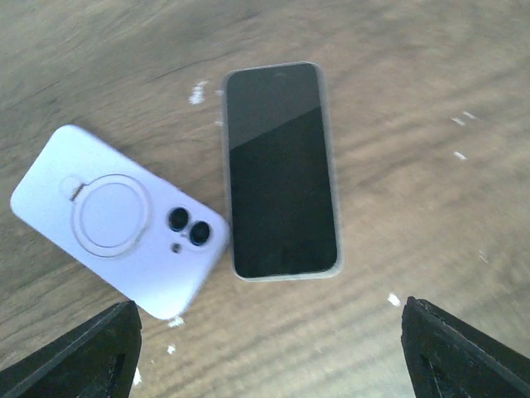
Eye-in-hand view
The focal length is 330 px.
<question>Estimate the true distance between the bare phone near (278, 169) and the phone case near (91, 199).</question>
<answer>Around 5.1 inches.</answer>
<question>The length of the bare phone near (278, 169) is what?</question>
<answer>Around 5.8 inches.</answer>
<question>check: width of the phone case near (91, 199) < 2 inches?</question>
<answer>Nope.</answer>
<question>Edge to edge, how wide is the bare phone near (278, 169)?</question>
<answer>Around 2.8 inches.</answer>
